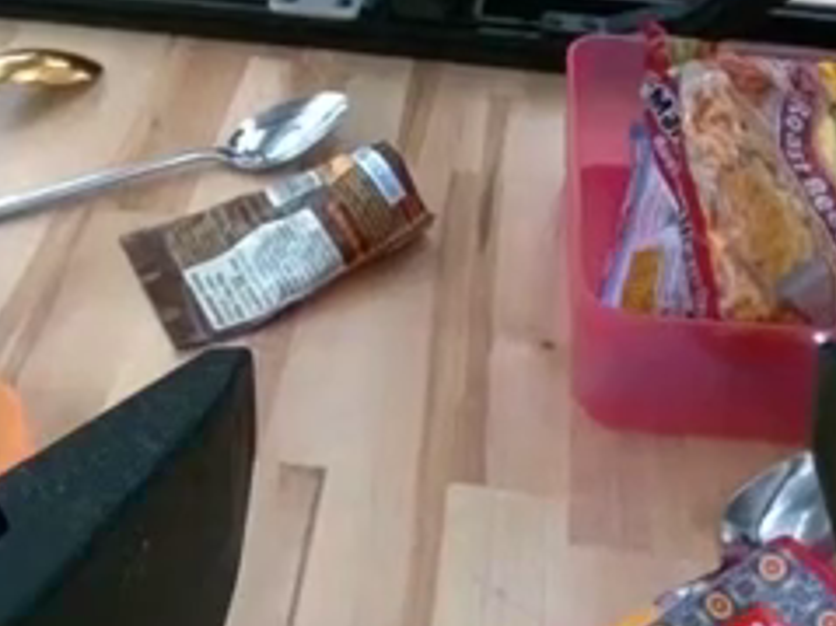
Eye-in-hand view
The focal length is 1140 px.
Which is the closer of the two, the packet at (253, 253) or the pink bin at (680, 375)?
The pink bin, it seems.
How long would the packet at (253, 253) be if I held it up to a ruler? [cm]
Best guess, 12.1 cm.
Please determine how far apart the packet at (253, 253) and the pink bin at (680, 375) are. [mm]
About 188 mm.
